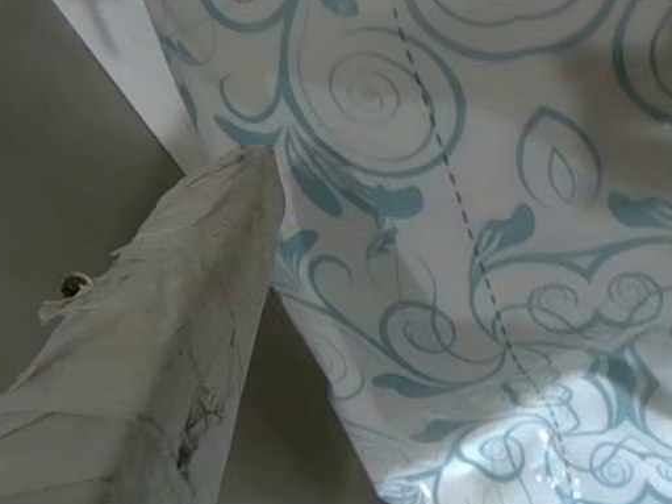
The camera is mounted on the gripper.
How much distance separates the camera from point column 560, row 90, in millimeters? 120 millimeters
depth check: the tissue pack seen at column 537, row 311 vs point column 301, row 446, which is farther Point column 301, row 446
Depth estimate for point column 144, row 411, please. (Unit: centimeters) 8.4 centimeters
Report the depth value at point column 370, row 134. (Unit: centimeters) 13.7 centimeters
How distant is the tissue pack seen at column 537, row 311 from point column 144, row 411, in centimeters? 8.3 centimeters
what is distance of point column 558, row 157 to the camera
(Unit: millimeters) 127 millimeters
